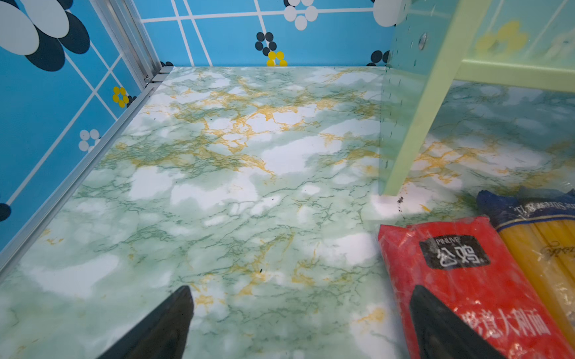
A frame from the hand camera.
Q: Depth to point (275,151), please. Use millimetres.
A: 256
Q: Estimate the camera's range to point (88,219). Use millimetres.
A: 212
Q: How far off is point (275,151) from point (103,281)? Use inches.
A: 7.1
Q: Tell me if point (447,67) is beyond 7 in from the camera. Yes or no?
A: no
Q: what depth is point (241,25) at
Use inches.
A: 14.7
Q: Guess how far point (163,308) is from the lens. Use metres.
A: 0.081
